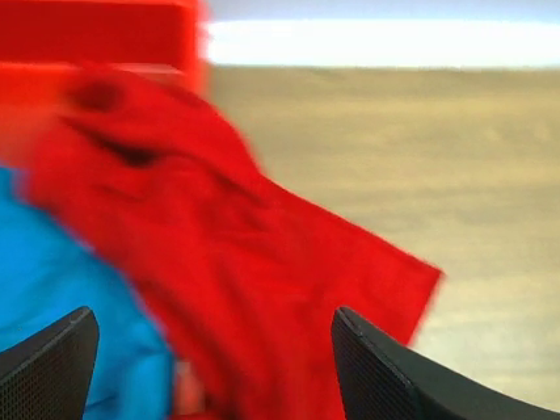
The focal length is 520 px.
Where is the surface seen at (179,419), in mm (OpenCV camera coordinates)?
(-56, 116, 273)

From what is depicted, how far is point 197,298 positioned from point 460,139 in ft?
0.94

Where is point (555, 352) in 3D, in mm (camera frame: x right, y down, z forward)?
(215, 112, 412)

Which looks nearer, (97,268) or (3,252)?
(3,252)

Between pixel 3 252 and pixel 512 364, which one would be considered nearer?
pixel 3 252

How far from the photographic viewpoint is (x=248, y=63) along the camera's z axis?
447 mm

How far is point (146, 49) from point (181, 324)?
0.769 feet

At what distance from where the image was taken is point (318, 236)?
0.41m

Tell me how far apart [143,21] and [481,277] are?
1.069 ft

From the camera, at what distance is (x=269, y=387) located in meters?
0.28

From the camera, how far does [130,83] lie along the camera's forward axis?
0.32m

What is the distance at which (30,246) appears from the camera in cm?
27.1

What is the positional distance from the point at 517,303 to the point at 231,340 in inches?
10.17

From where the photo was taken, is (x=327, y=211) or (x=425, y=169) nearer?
(x=327, y=211)

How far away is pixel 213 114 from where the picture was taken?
323 mm

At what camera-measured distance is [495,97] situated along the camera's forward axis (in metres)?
0.47

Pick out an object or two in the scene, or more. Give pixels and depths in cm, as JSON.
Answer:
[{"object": "teal blue t-shirt", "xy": [8, 273], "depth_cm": 26.1}, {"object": "rigid red plastic bin", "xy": [8, 24], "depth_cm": 37.0}, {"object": "bright red t-shirt", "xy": [243, 261], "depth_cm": 29.6}]

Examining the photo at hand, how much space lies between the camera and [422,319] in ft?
1.32
